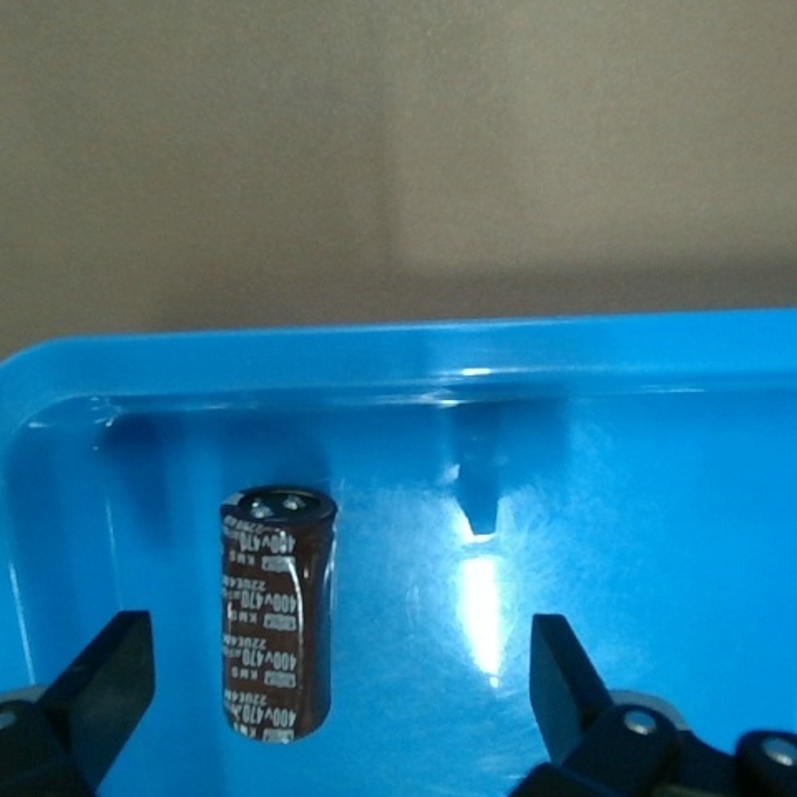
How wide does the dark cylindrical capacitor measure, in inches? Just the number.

1.1

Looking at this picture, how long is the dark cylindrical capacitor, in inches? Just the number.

2.6

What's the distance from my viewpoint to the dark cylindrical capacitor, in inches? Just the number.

6.2

